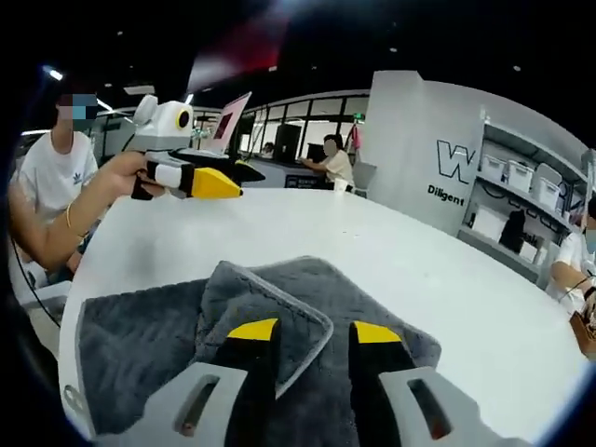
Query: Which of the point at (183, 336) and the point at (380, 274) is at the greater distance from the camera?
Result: the point at (380, 274)
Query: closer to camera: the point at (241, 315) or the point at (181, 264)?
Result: the point at (241, 315)
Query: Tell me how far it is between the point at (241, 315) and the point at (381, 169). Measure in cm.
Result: 280.9 cm
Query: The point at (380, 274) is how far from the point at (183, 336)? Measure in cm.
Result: 31.9 cm
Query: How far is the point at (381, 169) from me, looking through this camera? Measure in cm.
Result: 255.8 cm
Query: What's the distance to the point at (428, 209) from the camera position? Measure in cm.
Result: 223.6 cm
